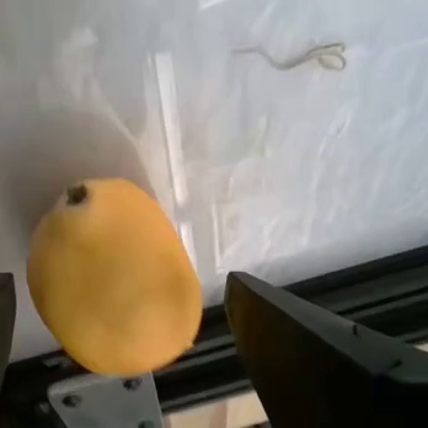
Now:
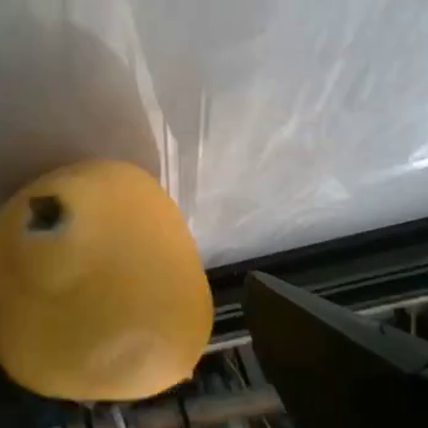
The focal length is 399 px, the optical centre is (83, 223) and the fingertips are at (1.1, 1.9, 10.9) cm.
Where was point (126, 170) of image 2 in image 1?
[128, 184]
